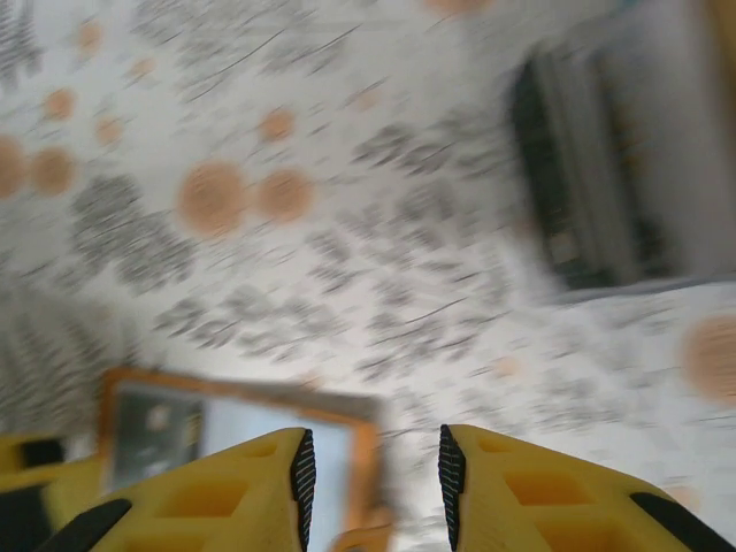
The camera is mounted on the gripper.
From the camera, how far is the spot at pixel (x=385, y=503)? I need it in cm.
22.2 cm
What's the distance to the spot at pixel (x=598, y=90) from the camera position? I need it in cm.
15.2 cm
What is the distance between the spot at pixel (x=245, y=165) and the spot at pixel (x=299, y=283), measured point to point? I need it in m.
0.070 m
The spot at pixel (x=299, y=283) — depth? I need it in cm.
23.3 cm
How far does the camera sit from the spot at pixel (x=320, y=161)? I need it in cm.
23.2 cm
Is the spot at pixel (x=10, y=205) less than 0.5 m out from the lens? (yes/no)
yes
